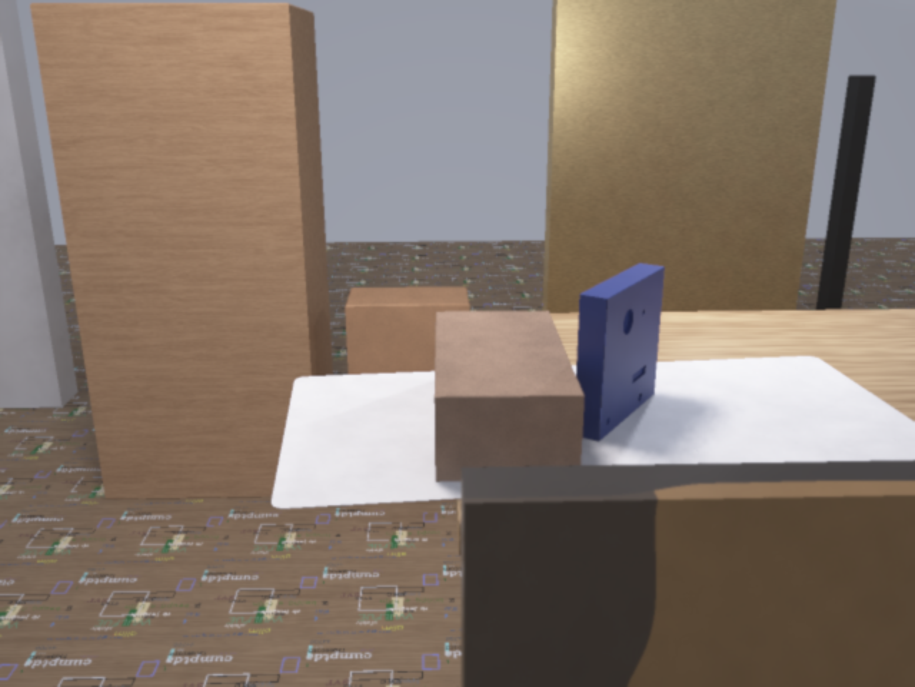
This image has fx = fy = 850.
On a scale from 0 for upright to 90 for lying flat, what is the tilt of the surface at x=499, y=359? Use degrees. 90 deg
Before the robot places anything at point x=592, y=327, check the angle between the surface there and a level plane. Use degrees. 90 deg
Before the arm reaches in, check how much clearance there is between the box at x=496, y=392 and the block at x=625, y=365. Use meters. 0.007 m
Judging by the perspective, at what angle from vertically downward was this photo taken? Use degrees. 71 deg
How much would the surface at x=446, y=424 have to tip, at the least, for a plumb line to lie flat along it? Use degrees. 0 deg
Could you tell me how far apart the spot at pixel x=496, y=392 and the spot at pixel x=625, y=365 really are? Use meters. 0.160 m
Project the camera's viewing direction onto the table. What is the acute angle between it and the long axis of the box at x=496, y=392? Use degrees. 1 deg
